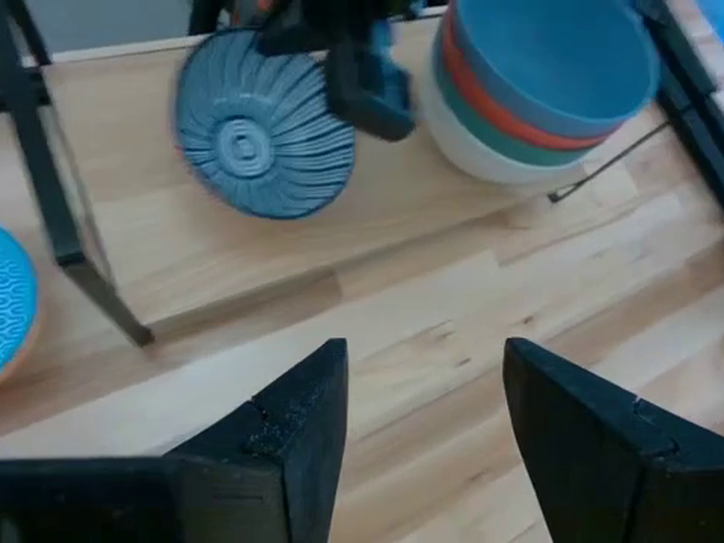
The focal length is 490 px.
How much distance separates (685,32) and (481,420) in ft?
2.061

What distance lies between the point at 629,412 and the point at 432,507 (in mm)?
338

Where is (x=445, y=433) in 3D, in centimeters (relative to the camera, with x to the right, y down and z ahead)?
(6.8, 13.0, 38.8)

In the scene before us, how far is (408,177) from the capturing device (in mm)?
403

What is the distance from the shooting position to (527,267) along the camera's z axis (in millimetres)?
460

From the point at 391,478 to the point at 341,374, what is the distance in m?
0.309

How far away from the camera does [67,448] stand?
32.0 centimetres

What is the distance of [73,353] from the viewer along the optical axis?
338 millimetres

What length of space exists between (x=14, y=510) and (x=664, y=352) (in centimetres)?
54.9

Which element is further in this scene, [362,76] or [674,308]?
[674,308]

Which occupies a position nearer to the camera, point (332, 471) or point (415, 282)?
point (332, 471)

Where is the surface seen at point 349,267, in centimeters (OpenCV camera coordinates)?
(-1.0, -0.3, 41.2)

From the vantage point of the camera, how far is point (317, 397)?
76 mm

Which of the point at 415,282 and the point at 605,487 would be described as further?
the point at 415,282

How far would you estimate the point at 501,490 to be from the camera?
1.262 ft

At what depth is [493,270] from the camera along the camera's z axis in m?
0.449

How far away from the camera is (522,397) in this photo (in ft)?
0.305

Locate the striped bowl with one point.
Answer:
[263,144]
